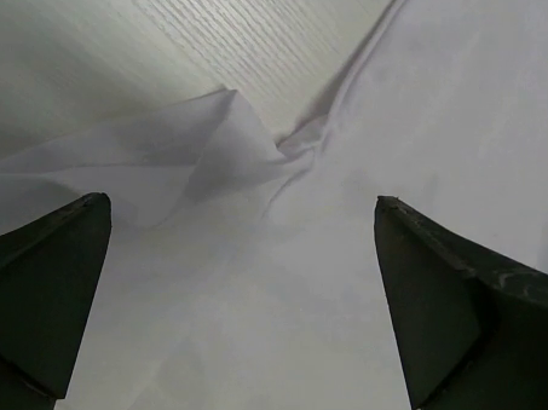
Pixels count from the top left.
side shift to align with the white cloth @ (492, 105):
Right 142 mm.
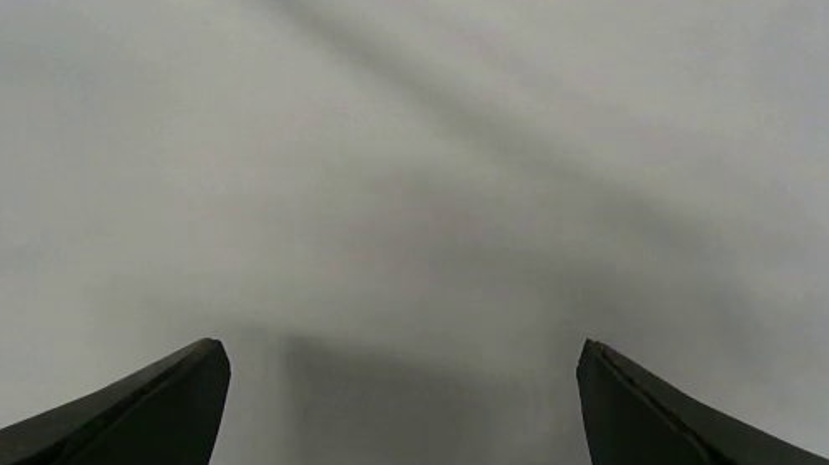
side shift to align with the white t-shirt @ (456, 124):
Right 13 mm.
